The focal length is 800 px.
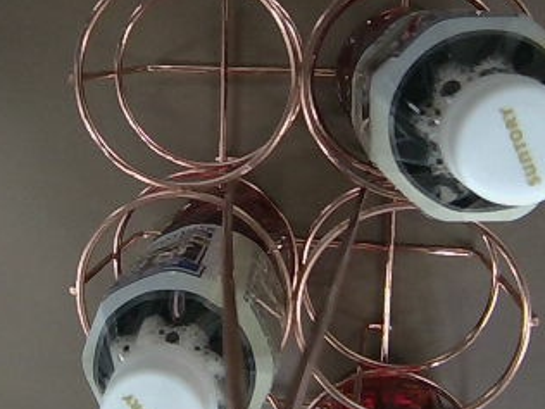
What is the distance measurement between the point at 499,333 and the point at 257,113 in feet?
0.540

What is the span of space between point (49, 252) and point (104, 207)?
42 mm

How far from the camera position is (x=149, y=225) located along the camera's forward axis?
43.0cm

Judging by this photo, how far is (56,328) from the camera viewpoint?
446 mm

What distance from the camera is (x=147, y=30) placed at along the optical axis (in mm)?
413

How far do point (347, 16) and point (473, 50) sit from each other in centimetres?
16.0

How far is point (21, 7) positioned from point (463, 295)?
27.6cm

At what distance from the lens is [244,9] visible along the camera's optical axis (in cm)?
40.6

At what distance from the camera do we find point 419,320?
0.422 metres

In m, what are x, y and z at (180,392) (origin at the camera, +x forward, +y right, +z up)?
(0.244, -0.028, -0.057)

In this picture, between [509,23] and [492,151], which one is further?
[509,23]

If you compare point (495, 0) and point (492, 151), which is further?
point (495, 0)

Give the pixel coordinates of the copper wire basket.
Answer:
[225,71]

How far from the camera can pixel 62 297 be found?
443mm

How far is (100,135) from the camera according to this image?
424 mm

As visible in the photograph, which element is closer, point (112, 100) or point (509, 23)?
point (509, 23)

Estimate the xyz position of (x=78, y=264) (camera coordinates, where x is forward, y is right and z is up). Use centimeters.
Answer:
(43.8, -10.7, -3.4)

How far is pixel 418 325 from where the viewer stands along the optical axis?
0.422 metres
